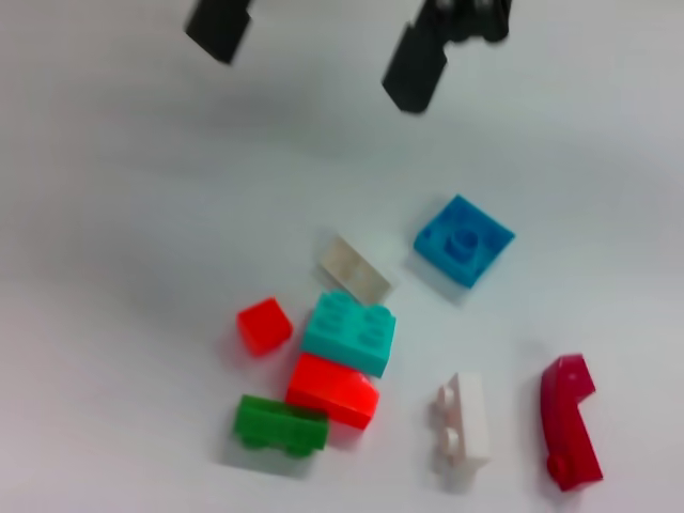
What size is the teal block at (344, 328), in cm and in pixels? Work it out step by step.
Actual size ≈ 3.0 cm
Edges: (313, 317), (390, 346)
Size in the image = √((390 − 313)² + (346 − 317)²) = 82 px
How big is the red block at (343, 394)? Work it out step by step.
Actual size ≈ 3.0 cm
Edges: (293, 375), (375, 406)
Size in the image = √((375 − 293)² + (406 − 375)²) = 88 px
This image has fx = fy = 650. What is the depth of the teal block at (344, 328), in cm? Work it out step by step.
Distance = focal length × actual size / size in the image = 650 × 3.0 / 82 = 23.8 cm
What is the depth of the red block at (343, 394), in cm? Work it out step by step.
Distance = focal length × actual size / size in the image = 650 × 3.0 / 88 = 22.2 cm
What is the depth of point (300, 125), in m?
0.31
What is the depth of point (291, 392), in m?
0.23
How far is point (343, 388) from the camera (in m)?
0.23
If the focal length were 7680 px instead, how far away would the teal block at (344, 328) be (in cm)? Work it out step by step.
Distance = focal length × actual size / size in the image = 7680 × 3.0 / 82 = 281.0 cm
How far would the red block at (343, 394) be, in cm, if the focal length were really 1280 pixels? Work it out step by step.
Distance = focal length × actual size / size in the image = 1280 × 3.0 / 88 = 43.6 cm
